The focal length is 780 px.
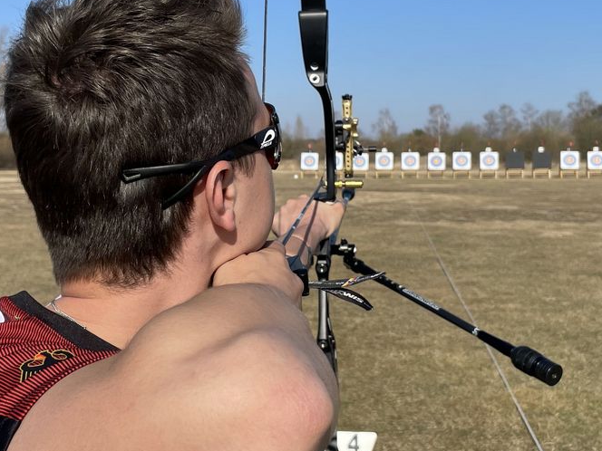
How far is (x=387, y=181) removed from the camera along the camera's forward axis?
1424 inches

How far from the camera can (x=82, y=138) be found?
731 millimetres

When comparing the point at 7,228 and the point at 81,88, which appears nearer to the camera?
the point at 81,88

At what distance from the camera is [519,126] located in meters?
64.5

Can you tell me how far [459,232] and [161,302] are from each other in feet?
45.8

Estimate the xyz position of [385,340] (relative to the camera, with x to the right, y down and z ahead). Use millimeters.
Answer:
(692, 946, 6423)

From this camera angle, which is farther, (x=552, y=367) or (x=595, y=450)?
(x=595, y=450)

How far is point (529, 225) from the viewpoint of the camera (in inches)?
608

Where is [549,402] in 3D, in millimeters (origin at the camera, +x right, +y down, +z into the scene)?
(1547, 1103, 4903)

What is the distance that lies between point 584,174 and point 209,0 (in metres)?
45.2

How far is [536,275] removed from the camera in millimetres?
9574

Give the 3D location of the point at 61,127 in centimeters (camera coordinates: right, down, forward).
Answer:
(-23, -9, 73)

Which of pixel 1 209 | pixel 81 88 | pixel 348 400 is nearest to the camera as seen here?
pixel 81 88

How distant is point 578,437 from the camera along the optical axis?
4336mm

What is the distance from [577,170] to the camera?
4364cm

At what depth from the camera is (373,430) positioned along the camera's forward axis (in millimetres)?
4444

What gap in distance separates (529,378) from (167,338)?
5.18 metres

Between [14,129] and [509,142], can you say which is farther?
[509,142]

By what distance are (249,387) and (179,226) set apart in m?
0.32

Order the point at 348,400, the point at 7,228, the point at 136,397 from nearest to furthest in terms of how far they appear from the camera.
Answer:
the point at 136,397, the point at 348,400, the point at 7,228

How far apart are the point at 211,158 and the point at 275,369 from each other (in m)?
0.31

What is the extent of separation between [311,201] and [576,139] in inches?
2236

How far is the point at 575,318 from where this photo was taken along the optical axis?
723 cm
